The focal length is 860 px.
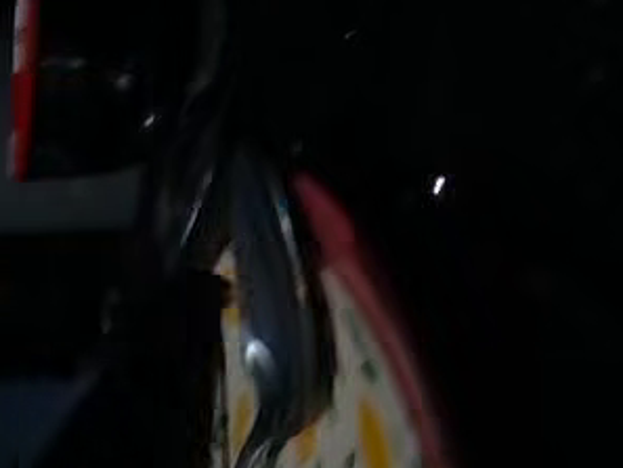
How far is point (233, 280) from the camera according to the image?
188 millimetres

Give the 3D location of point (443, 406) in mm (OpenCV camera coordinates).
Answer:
(17, 22, 113)

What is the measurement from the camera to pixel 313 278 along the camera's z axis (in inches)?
6.01

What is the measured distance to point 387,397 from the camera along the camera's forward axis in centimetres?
12.5

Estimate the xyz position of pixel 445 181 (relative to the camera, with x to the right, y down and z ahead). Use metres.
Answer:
(0.019, -0.007, 0.120)

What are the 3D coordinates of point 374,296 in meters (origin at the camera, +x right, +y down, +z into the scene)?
(0.009, 0.009, 0.129)

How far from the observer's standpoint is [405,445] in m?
0.12

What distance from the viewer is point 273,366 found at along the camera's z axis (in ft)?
0.51

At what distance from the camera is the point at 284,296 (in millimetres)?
156

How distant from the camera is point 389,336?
0.12m

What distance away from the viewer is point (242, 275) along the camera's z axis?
168 millimetres

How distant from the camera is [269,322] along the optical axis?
0.16 meters
